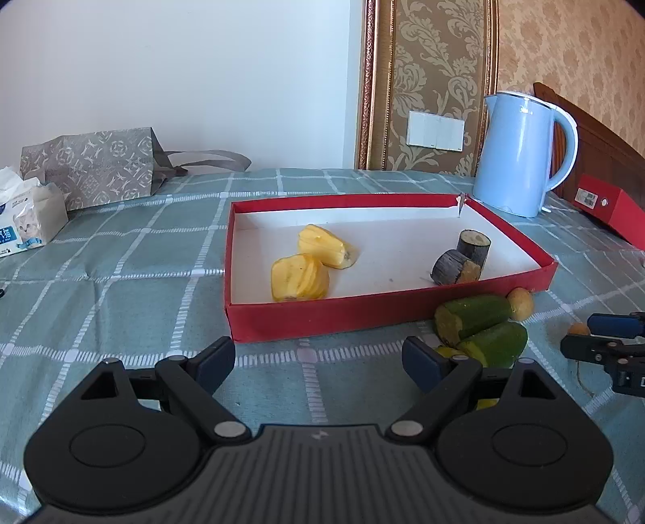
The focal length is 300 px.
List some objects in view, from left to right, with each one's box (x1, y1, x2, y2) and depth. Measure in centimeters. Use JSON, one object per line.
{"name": "gray patterned paper bag", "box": [20, 127, 251, 211], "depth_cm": 37.7}
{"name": "red and white box", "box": [224, 194, 557, 342], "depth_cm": 33.3}
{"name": "yellow corn piece", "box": [298, 224, 358, 269], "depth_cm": 26.4}
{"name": "white wall switch", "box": [406, 111, 465, 151], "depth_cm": 67.5}
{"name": "green cucumber piece", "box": [434, 295, 512, 347], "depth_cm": 18.2}
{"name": "green cucumber piece", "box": [456, 321, 528, 368], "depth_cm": 15.7}
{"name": "blue pitcher", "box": [472, 91, 578, 217], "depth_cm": 45.2}
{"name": "brown round nut", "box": [507, 288, 534, 322], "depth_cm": 21.2}

